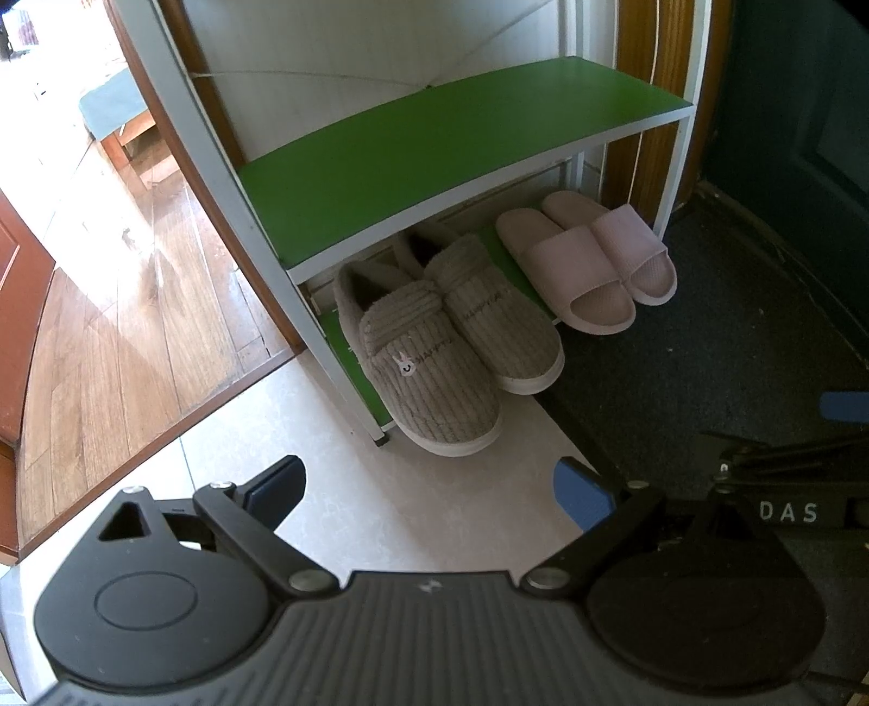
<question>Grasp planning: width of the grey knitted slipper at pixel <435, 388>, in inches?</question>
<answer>4.0 in</answer>
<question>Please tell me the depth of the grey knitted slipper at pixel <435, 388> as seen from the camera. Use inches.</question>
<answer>15.4 in</answer>
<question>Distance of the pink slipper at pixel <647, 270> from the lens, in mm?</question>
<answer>489 mm</answer>
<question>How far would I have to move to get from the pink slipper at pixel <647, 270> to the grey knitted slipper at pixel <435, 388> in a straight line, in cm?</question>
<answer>33.9 cm</answer>
